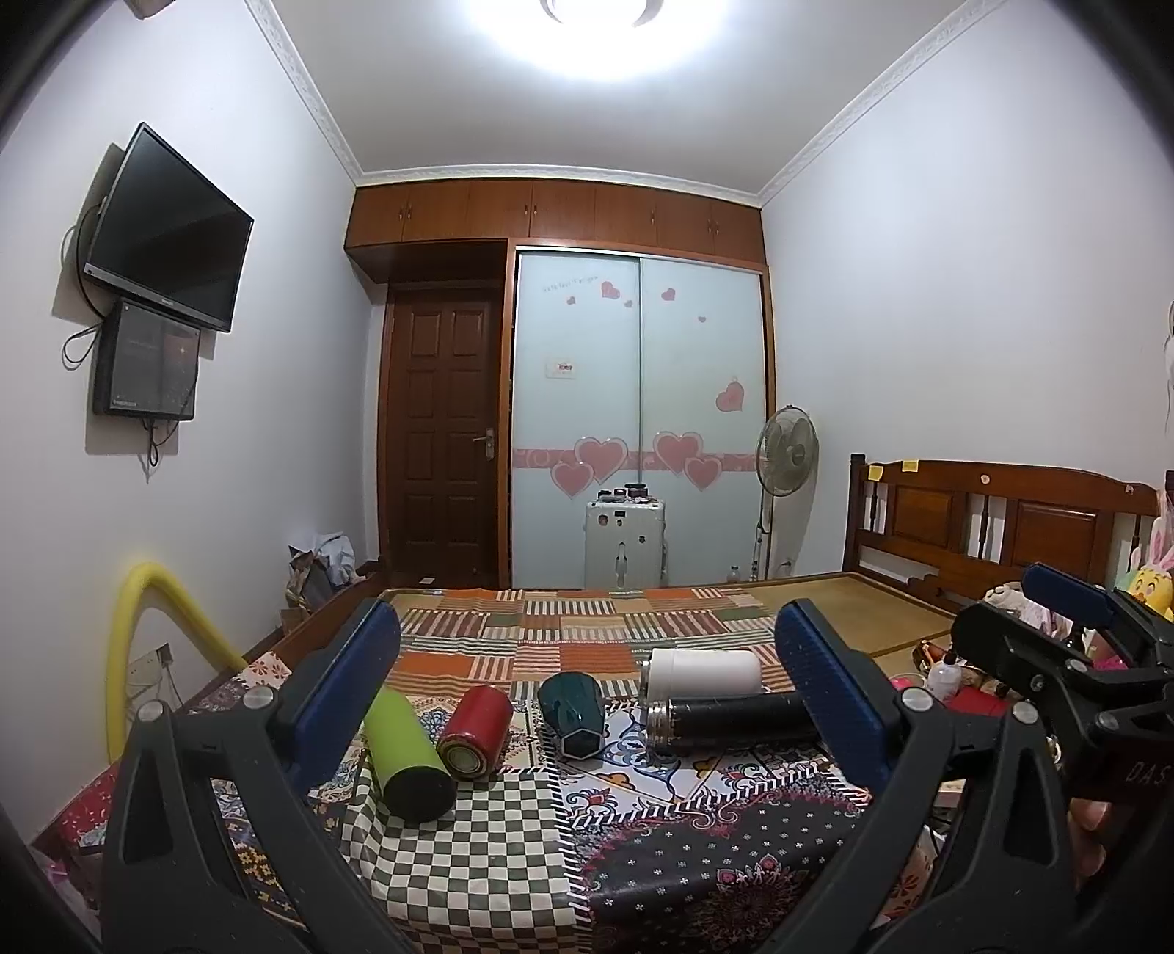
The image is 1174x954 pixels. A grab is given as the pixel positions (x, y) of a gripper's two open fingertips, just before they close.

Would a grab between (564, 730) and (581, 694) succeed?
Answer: No

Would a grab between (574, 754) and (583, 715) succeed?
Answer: No

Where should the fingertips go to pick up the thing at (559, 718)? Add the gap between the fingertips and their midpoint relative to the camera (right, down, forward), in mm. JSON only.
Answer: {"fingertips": [[535, 713], [610, 708]], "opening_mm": 81, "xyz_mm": [-16, 254, 435]}

